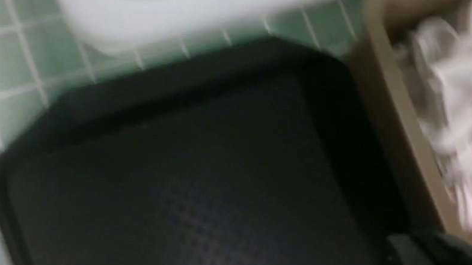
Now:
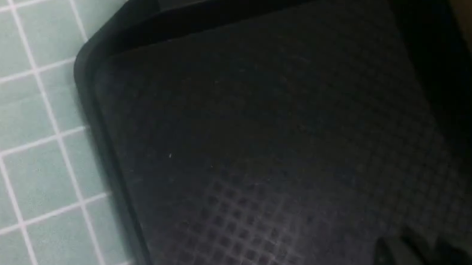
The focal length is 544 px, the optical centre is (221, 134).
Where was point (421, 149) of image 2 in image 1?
[333, 234]
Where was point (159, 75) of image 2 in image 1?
[75, 177]
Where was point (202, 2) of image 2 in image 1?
[115, 109]
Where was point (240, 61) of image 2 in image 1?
[156, 158]
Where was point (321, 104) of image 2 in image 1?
[237, 196]
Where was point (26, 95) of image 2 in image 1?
out of view
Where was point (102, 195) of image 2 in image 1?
out of view
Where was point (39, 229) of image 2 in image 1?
out of view
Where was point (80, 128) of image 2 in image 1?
out of view
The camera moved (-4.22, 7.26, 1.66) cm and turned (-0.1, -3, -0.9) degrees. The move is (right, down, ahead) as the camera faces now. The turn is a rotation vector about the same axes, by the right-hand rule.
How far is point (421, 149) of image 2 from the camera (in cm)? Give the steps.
In image 1: (333, 234)
Lens distortion: small
With the camera's turn undone = (333, 234) rotated by (0.1, 3, 0.9) degrees = (361, 236)
Disparity in y = 236 - 149 = 87 px
Pixels from centre = 236 - 134 = 102 px
Depth = (focal length · move down - pixels from centre · move ahead) / disparity = (544 · 7.26 - 102 · 1.66) / 87 = (3949.44 - 169.32) / 87 = 3780.12 / 87 = 43.4 cm
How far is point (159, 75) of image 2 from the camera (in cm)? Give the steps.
In image 1: (75, 177)
Lens distortion: small
With the camera's turn undone = (75, 177) rotated by (0.1, 3, 0.9) degrees = (105, 173)
Disparity in y = 173 - 75 = 98 px
Pixels from centre = 173 - 134 = 39 px
Depth = (focal length · move down - pixels from centre · move ahead) / disparity = (544 · 7.26 - 39 · 1.66) / 98 = (3949.44 - 64.74) / 98 = 3884.7 / 98 = 39.6 cm
